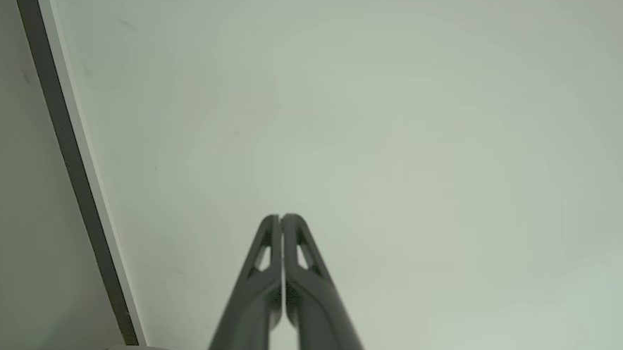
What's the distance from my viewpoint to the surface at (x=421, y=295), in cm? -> It's roughly 86.7 centimeters from the lens.
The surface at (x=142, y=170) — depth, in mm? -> Close to 701 millimeters.
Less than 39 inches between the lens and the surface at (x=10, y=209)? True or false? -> True
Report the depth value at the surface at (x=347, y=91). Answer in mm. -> Maybe 666 millimeters.
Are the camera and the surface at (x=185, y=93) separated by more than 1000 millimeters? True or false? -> False
